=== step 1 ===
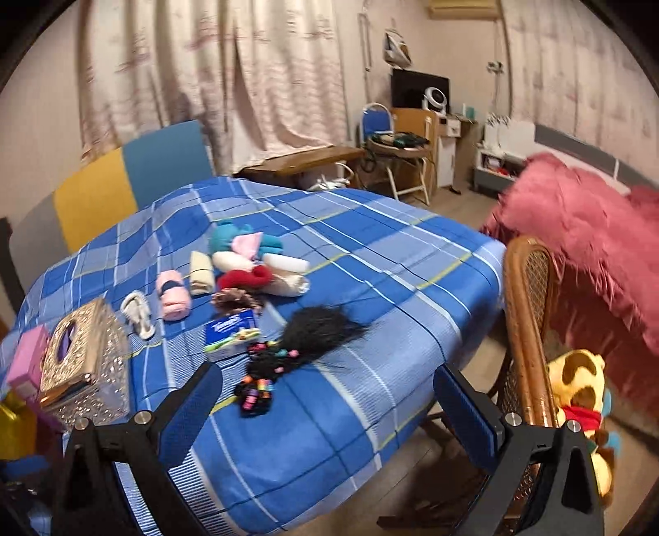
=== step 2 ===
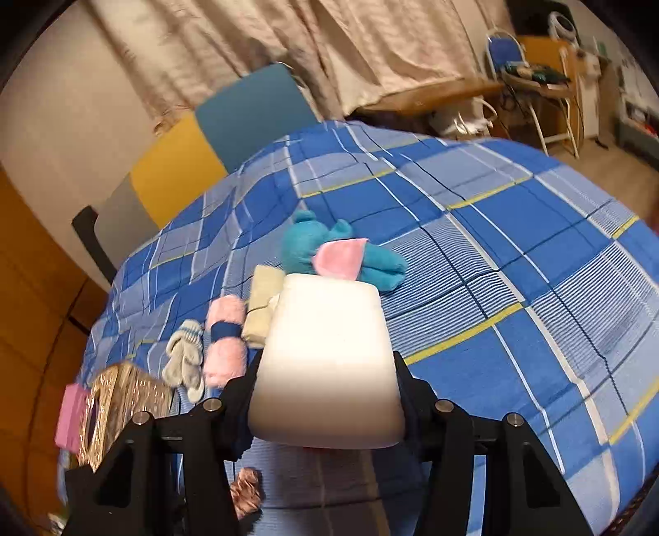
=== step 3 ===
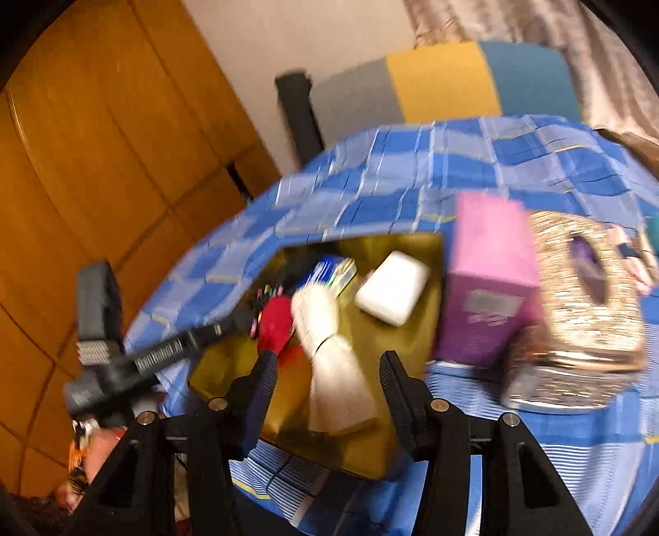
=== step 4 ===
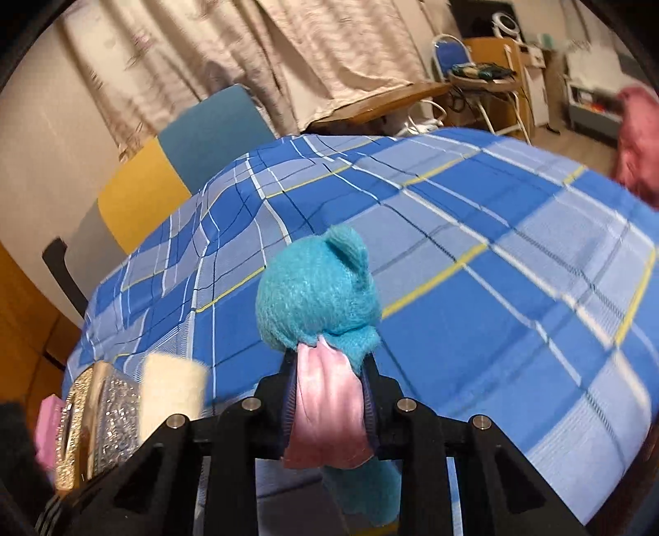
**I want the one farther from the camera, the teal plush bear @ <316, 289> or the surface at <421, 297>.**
The surface at <421, 297>

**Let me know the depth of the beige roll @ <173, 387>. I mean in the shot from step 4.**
128 millimetres

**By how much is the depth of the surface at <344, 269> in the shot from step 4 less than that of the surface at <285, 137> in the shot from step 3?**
1182 millimetres

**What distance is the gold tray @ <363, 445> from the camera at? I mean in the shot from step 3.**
189 millimetres

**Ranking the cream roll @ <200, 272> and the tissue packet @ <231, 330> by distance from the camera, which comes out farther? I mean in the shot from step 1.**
The cream roll

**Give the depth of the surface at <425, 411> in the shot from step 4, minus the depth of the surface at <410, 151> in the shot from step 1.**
-1384 millimetres

